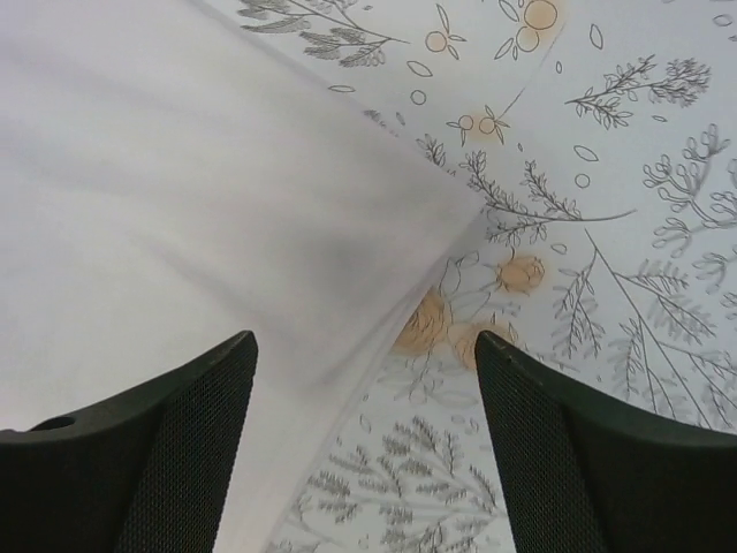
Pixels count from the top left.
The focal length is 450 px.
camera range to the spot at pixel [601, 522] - 6.9 centimetres.
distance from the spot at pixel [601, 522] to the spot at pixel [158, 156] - 21.5 centimetres.
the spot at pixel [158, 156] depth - 20.8 centimetres.
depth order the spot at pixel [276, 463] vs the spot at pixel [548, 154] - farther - The spot at pixel [276, 463].
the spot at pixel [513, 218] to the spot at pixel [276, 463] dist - 17.6 centimetres.
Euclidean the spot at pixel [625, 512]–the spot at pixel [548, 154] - 16.2 centimetres.
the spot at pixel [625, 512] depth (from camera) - 6.2 centimetres.
